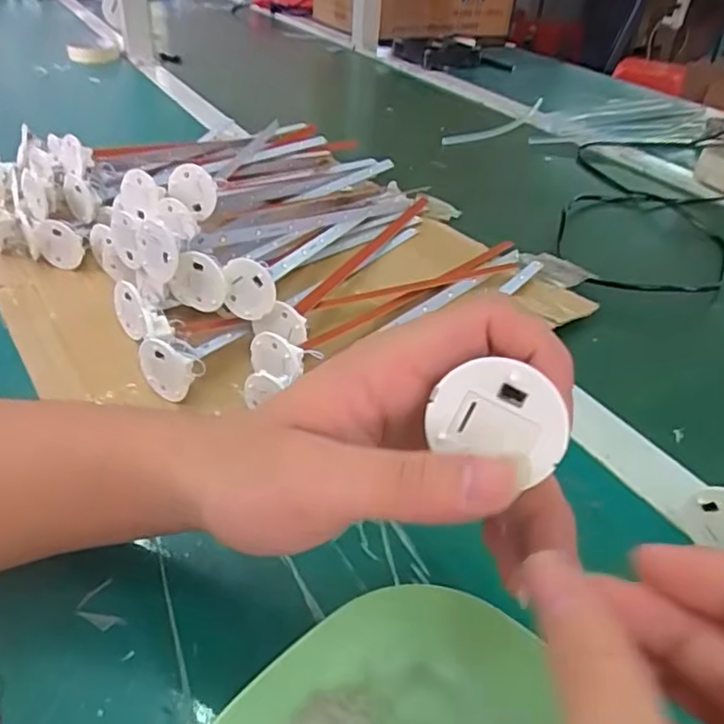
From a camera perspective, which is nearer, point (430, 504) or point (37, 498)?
point (430, 504)

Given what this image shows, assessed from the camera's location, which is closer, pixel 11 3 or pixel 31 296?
pixel 31 296

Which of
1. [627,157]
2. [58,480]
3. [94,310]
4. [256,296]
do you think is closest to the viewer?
[58,480]

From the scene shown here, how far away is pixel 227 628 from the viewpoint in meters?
0.263

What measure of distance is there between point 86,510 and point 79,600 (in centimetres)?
6.6

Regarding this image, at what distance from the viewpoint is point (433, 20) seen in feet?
4.363

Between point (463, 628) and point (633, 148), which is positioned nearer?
point (463, 628)

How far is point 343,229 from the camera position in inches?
20.73

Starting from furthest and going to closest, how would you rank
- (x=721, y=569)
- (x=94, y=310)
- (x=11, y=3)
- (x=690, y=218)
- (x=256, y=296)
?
(x=11, y=3), (x=690, y=218), (x=94, y=310), (x=256, y=296), (x=721, y=569)

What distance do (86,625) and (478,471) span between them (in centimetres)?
19.3

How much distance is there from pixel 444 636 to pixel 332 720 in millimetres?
52

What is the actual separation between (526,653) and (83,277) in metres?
0.409

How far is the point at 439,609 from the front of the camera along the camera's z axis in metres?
0.246

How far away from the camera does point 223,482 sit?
18.4cm

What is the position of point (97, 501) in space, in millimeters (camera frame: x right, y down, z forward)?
(-94, 50, 222)

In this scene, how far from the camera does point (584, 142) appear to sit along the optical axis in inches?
33.65

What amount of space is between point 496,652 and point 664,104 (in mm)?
1048

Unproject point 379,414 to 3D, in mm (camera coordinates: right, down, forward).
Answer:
(5, 15, 179)

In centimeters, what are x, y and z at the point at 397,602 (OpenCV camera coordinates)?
(1.4, 9.5, 24.6)

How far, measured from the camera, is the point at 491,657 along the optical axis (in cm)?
24.0

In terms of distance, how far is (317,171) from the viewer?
644mm

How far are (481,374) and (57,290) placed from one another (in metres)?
0.402

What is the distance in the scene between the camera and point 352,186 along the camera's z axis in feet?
2.020
